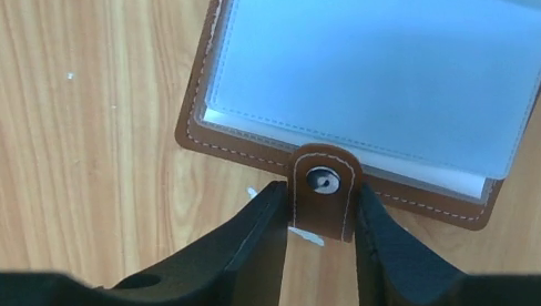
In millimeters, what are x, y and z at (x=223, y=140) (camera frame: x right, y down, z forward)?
(-14, -4, 148)

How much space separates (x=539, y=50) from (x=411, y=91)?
38 millimetres

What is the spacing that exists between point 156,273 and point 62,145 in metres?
0.107

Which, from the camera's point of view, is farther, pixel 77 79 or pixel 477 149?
pixel 77 79

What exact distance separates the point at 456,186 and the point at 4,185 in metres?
0.155

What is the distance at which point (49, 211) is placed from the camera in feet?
0.600

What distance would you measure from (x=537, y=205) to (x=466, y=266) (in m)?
0.034

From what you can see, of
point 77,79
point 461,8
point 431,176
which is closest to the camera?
point 461,8

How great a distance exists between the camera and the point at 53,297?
36mm

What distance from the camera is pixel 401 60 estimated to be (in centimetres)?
13.0

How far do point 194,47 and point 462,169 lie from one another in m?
0.092

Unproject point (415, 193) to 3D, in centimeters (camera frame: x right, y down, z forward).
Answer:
(4.6, 1.3, 14.7)

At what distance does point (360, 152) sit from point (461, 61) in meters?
0.039

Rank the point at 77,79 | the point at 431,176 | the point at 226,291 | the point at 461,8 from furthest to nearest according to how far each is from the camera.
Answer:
1. the point at 77,79
2. the point at 431,176
3. the point at 461,8
4. the point at 226,291

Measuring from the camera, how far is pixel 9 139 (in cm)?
17.5

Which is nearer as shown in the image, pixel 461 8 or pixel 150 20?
pixel 461 8

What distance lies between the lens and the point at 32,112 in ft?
0.560

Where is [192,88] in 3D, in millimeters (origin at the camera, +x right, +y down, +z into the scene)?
(-23, -20, 147)

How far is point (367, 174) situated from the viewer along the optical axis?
14.6cm

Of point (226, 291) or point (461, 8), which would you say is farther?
point (461, 8)

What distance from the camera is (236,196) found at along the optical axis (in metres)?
0.172

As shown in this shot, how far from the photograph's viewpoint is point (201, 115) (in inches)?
5.77

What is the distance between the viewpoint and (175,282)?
2.98 inches
